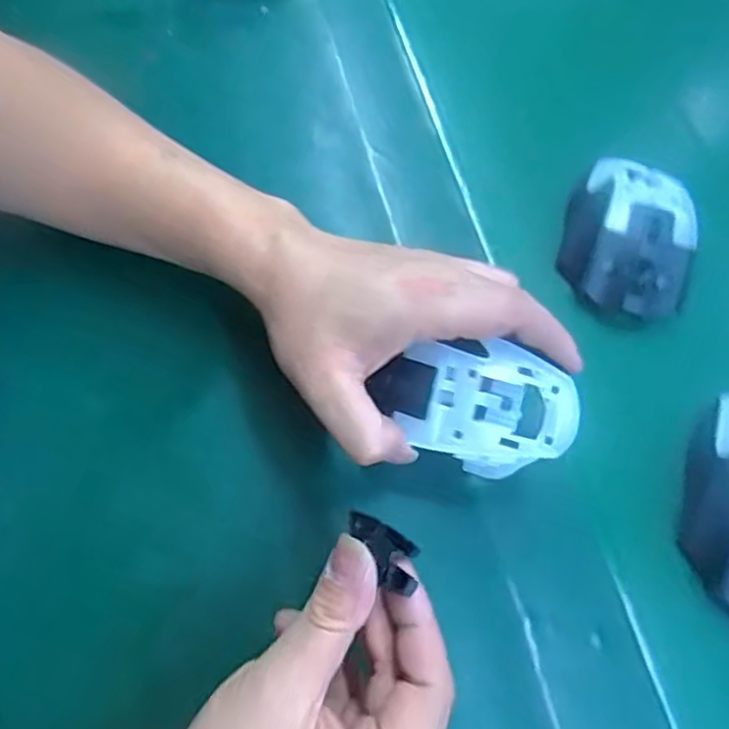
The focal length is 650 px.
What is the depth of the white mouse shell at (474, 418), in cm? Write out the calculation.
Edges: (386, 364), (571, 446)
True span ≈ 9.6 cm
Apparent span = √((571 − 386)² + (446 − 364)²) = 202 px
Depth = focal length × true span / apparent span = 650 × 9.6 / 202 = 30.9 cm
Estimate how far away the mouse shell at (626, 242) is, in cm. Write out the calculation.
Edges: (626, 159), (626, 326)
True span ≈ 10.4 cm
Apparent span = 326 − 159 = 167 px
Depth = focal length × true span / apparent span = 650 × 10.4 / 167 = 40.5 cm
